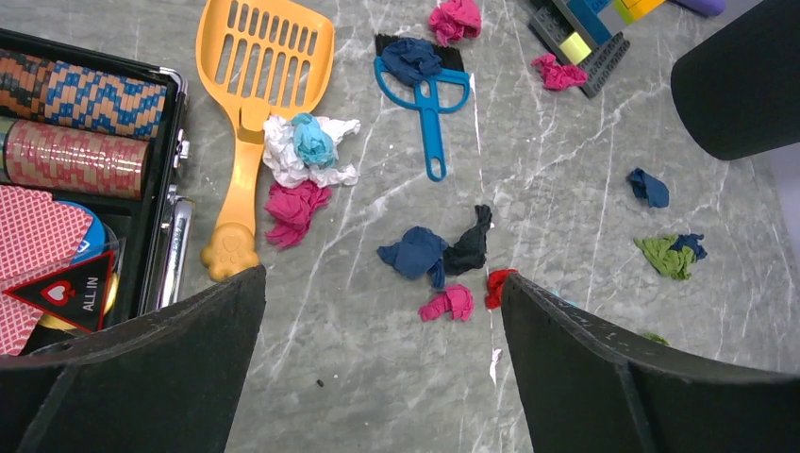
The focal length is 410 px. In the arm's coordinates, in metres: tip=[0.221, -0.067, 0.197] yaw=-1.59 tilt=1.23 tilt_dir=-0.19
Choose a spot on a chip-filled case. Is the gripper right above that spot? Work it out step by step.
Chip-filled case: pixel (151, 221)
Spot straight below the gripper: (288, 317)
Offset right in the image ≈ -0.098 m
Offset up in the image ≈ 0.052 m
Image right, in the arm's axes = (cos(yaw), sin(yaw)) = (cos(-1.59), sin(-1.59)) = (-0.019, -1.000)
Image up, in the arm's axes = (-sin(yaw), cos(yaw)) = (1.000, -0.019)
Move = offset right · image right + offset up · image up = -0.098 · (-0.019, -1.000) + 0.052 · (1.000, -0.019) = (0.054, 0.097) m
Goal = tip + move = (0.221, -0.067) + (0.054, 0.097) = (0.275, 0.030) m
Length of the move = √(0.054² + 0.097²) = 0.111 m
Lined up (within 0.02 m)? 0.111 ≥ 0.02, so no
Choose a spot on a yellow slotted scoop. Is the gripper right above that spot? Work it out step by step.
Yellow slotted scoop: pixel (265, 79)
Spot straight below the gripper: (288, 317)
Offset right in the image ≈ -0.039 m
Offset up in the image ≈ 0.200 m
Image right, in the arm's axes = (cos(yaw), sin(yaw)) = (cos(-1.59), sin(-1.59)) = (-0.019, -1.000)
Image up, in the arm's axes = (-sin(yaw), cos(yaw)) = (1.000, -0.019)
Move = offset right · image right + offset up · image up = -0.039 · (-0.019, -1.000) + 0.200 · (1.000, -0.019) = (0.201, 0.035) m
Goal = tip + move = (0.221, -0.067) + (0.201, 0.035) = (0.422, -0.032) m
Length of the move = √(0.201² + 0.035²) = 0.204 m
Lined up (within 0.02 m)? 0.204 ≥ 0.02, so no
